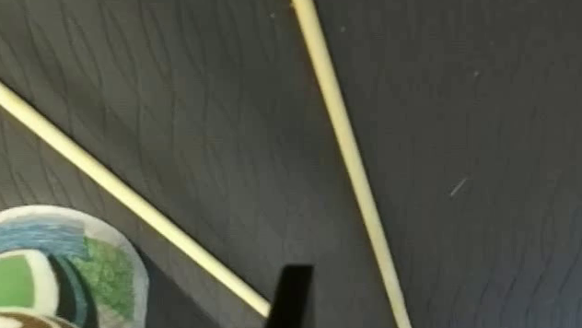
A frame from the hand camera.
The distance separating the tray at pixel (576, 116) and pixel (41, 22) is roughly 16.1 cm.
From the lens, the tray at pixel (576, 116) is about 20.9 cm away.
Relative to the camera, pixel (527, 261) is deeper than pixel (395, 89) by 3.5 cm.
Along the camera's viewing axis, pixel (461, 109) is 20.9 cm out.
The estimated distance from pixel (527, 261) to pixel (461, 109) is 7.1 cm.
